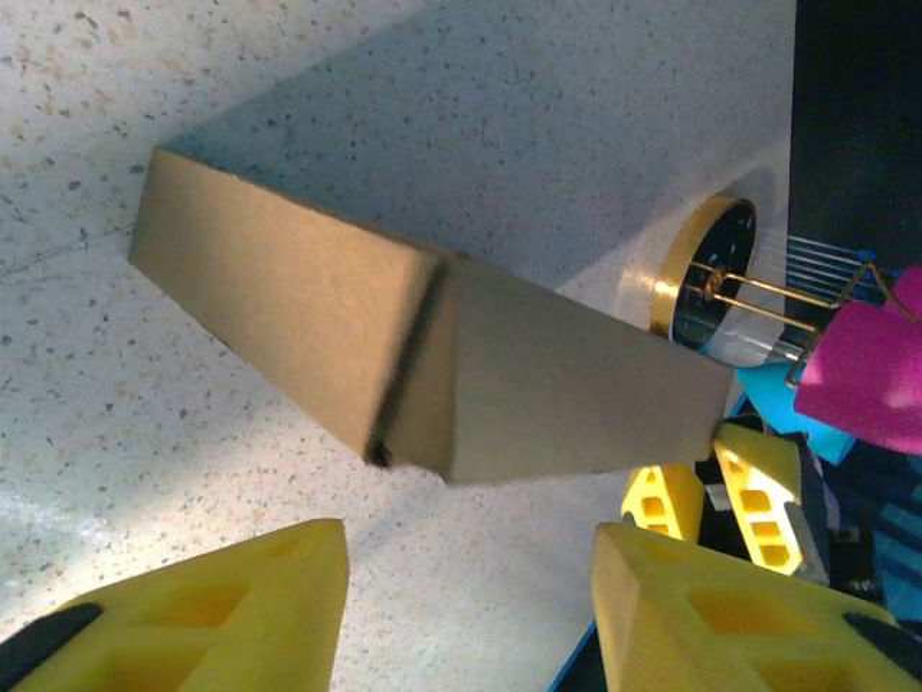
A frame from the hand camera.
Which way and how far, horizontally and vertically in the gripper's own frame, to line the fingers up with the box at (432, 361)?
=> Left: 0.7 centimetres, up: 2.5 centimetres
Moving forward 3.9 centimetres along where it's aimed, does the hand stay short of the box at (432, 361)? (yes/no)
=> No
